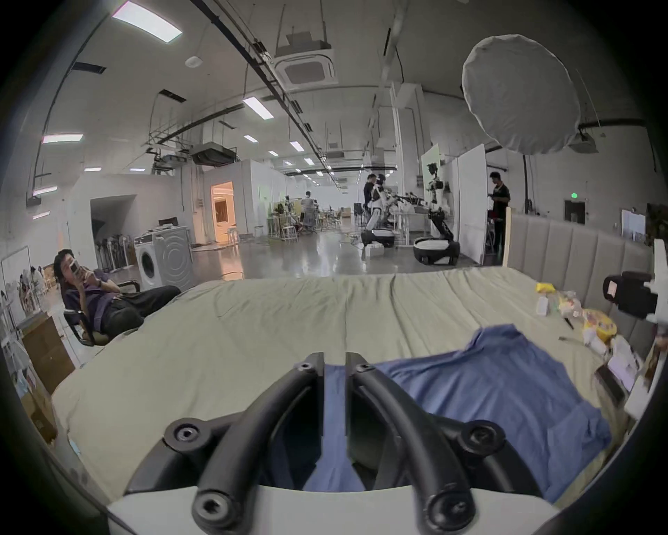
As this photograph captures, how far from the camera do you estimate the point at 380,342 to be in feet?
1.651

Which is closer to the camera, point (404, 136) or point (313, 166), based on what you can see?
point (404, 136)

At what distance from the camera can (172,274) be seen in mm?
1896

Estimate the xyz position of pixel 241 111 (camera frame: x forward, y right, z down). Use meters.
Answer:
(4.625, -3.009, -5.074)

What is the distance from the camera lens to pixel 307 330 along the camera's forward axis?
585 mm

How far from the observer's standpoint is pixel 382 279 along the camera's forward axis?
95.8 cm

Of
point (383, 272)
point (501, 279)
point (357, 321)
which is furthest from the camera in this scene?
point (383, 272)

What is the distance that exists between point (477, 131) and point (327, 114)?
19.437ft

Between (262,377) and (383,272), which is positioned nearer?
(262,377)

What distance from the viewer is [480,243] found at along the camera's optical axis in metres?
2.384

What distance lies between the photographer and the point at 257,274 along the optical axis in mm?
3058

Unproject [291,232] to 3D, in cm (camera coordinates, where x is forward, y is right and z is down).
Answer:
(590.9, -130.2, -109.2)

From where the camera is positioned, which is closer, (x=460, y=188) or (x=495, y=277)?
(x=495, y=277)

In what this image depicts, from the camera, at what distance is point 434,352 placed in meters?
0.438

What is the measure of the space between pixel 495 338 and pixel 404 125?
6621 millimetres

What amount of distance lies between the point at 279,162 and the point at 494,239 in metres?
7.540

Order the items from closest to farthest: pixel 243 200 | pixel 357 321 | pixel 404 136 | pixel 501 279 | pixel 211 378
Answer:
pixel 211 378 → pixel 357 321 → pixel 501 279 → pixel 404 136 → pixel 243 200

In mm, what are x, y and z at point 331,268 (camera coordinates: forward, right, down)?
(3154, -42, -3)

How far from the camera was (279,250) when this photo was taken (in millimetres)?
4685

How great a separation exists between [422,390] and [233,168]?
7.907 meters

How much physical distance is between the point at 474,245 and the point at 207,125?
8.295 m

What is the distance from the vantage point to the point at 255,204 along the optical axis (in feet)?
21.090

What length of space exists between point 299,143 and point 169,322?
7670 millimetres
